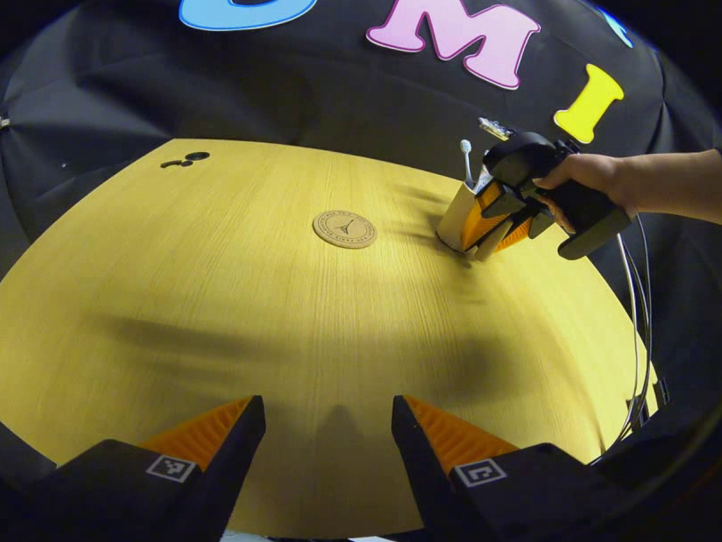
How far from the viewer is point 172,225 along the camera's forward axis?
305 mm

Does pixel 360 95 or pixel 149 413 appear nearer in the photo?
pixel 149 413

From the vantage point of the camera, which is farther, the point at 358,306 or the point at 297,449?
the point at 358,306

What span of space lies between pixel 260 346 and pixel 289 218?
0.219 meters

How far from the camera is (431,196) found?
555mm

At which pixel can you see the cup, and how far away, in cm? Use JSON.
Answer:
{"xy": [455, 217], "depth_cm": 39.6}

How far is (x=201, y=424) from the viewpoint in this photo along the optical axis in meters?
0.096

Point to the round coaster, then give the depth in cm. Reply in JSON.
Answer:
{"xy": [345, 228], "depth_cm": 38.5}

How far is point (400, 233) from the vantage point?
0.416 m

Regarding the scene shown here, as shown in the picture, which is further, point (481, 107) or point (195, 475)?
point (481, 107)

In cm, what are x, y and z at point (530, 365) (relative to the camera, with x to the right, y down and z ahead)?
(20.2, 12.3, 27.5)

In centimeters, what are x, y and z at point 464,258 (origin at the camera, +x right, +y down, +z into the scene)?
(15.9, -2.3, 41.5)

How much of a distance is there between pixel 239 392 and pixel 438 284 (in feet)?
0.864

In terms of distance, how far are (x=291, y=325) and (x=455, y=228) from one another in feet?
0.937

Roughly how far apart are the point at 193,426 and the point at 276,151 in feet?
2.005

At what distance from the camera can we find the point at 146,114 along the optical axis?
425mm

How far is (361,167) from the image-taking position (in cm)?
58.2

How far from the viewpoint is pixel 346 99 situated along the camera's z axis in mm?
503

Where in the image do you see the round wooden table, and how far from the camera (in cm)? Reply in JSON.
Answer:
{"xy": [228, 306], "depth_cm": 24.3}

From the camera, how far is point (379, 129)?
1.869 feet
